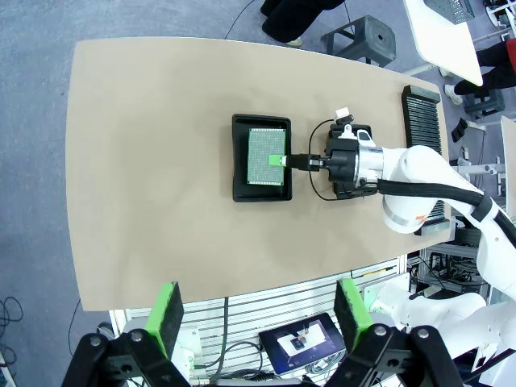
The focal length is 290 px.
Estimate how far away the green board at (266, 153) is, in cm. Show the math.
Physical span ~ 12.0 cm
Opposite edges: (265, 185), (267, 128)
Apparent span = sqrt((267 - 265)**2 + (185 - 128)**2) = 57 px
Depth = focal length * physical span / apparent span = 290 * 12.0 / 57 = 61.1 cm
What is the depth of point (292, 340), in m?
0.797
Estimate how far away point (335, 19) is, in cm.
181.3
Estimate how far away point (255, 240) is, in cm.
66.0
